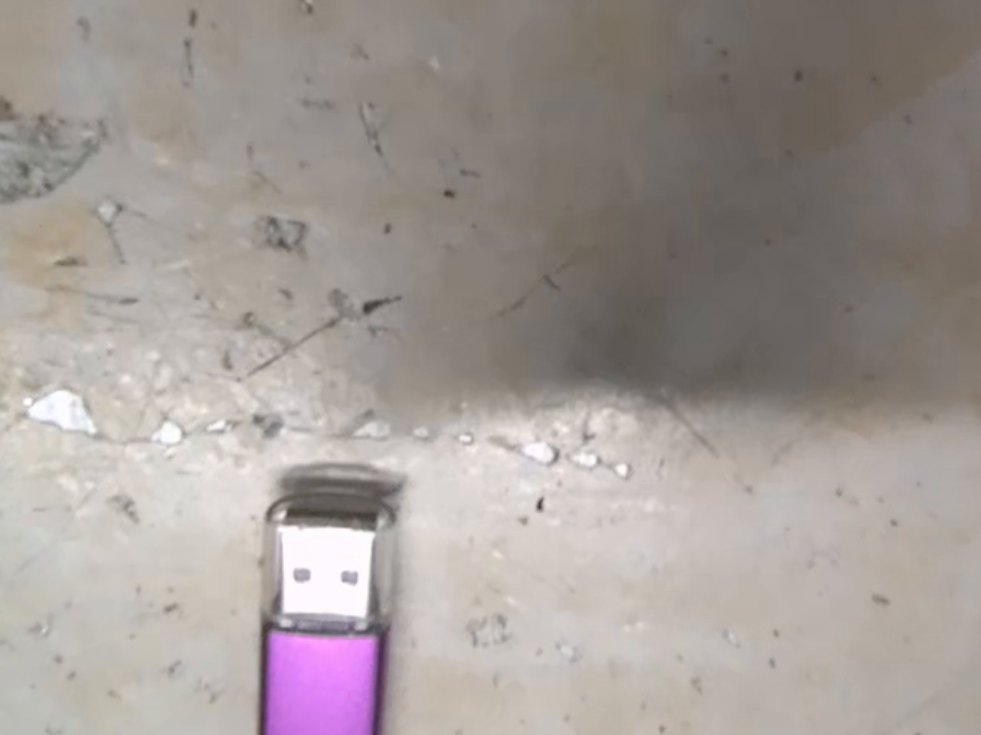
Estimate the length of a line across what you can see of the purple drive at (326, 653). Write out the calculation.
Real span ≈ 1.6 cm
Edge pixels: (262, 651), (381, 655)
Span in the image = √((381 − 262)² + (655 − 651)²) = 119 px
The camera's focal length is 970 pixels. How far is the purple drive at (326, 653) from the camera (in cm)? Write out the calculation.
Depth = focal length × real span ÷ span in the image = 970 × 1.6 ÷ 119 = 13.0 cm
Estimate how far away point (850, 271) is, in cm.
12.8
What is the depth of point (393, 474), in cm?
13.2
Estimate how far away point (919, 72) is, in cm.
12.1
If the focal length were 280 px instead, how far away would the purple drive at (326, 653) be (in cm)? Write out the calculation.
Depth = focal length × real span ÷ span in the image = 280 × 1.6 ÷ 119 = 3.8 cm
